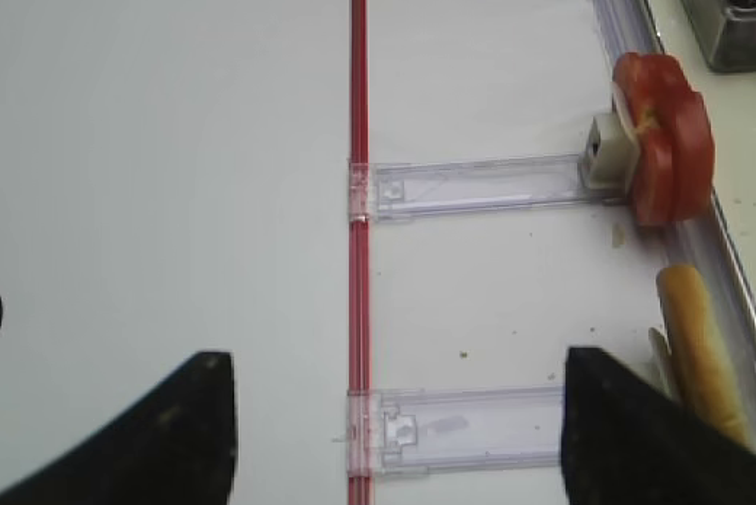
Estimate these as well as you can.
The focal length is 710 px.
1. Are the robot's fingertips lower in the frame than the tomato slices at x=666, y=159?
Yes.
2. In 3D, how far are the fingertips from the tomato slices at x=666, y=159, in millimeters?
Measured at the fingertips, my distance to the tomato slices at x=666, y=159 is 254 mm.
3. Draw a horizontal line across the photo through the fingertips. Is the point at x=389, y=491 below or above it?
In the photo, the point at x=389, y=491 is below the fingertips.
